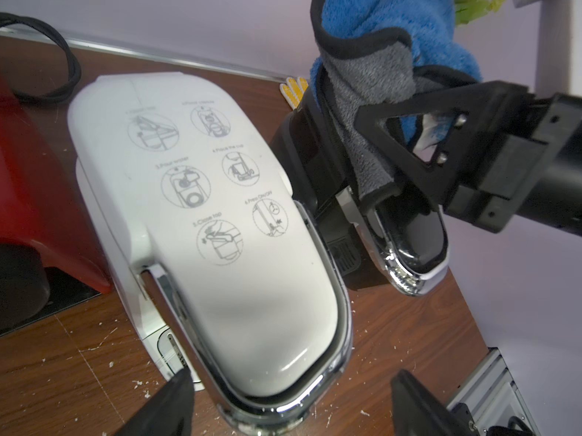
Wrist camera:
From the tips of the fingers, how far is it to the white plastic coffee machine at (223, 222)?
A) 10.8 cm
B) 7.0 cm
B
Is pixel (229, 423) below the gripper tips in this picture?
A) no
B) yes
B
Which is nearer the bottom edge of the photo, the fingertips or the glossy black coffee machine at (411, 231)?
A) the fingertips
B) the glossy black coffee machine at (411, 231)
A
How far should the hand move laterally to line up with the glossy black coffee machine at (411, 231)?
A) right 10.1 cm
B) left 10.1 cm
A
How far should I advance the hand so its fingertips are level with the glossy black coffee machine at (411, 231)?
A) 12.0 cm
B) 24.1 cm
A
